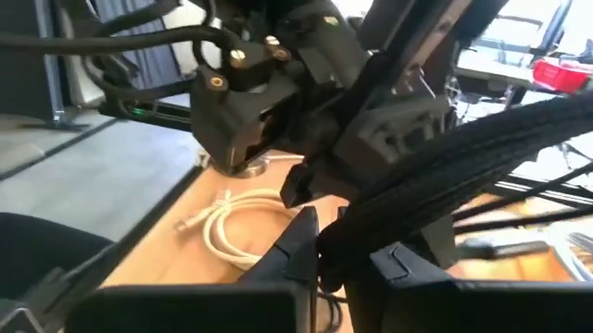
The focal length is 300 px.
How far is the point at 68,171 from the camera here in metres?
1.829

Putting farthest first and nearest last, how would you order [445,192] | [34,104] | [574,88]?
[34,104] → [574,88] → [445,192]

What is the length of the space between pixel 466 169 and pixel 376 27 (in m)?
0.074

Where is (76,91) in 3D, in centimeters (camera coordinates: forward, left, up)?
(245.8, 187.3, 63.3)

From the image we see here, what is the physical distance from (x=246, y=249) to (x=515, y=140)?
33.8 cm

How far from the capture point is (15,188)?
163.5 centimetres

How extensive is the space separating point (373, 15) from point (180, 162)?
214.8 cm

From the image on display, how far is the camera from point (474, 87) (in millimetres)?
849

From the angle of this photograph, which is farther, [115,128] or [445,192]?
[115,128]

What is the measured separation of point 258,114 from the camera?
0.130 meters

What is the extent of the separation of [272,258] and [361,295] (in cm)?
2.4

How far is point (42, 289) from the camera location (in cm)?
24.4

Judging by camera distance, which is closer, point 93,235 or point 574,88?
point 93,235

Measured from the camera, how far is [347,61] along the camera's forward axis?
0.150m

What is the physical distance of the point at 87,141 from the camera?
216.0cm

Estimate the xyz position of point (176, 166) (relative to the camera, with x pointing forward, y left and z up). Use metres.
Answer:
(2.021, 0.851, 0.003)

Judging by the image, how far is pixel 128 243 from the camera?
34.1 cm
